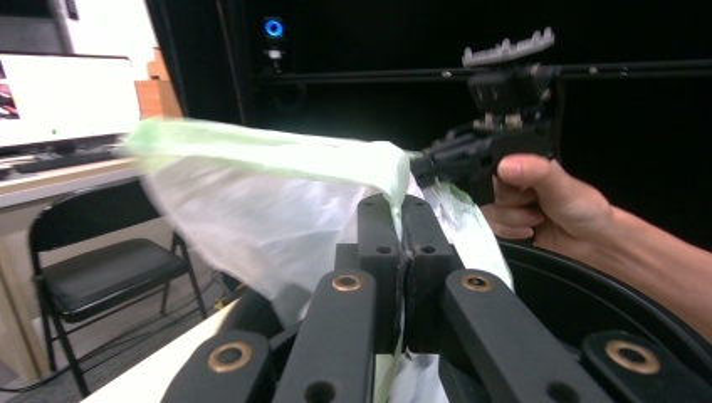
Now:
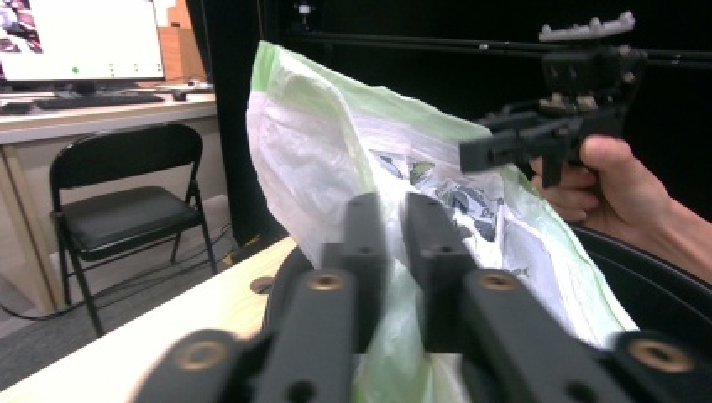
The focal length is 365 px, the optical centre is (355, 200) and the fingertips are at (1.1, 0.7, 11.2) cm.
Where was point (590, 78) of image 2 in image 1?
[510, 97]
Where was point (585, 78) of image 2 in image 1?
[505, 98]
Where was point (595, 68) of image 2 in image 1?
[512, 87]
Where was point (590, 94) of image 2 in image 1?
[517, 113]
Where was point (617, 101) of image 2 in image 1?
[544, 118]
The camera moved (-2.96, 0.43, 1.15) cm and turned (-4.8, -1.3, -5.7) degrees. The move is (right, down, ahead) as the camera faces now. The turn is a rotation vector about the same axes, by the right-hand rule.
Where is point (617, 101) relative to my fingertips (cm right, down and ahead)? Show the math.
Same point in image 1: (544, 118)
Lens distortion: small
Without the rotation = (544, 118) rotated by (4.8, 1.3, 5.7) degrees = (568, 104)
Parallax in x = 568 - 617 = -49 px
Pixels from centre = 568 - 355 = 213 px
Depth = (focal length * move right - pixels from centre * move ahead) / parallax = (365 * (-2.96) - 213 * 1.15) / (-49) = (-1080.4 - 244.95) / (-49) = -1325.35 / (-49) = 27.0 cm
Right of the camera ≈ 19.6 cm
Down from the camera ≈ -7.4 cm
Offset = (right, down, depth) - fingertips = (19.6, -7.4, 27.0) - (1.1, 0.7, 11.2) = (18.5, -8.1, 15.8) cm
If I closed now, would that point be between the fingertips? no
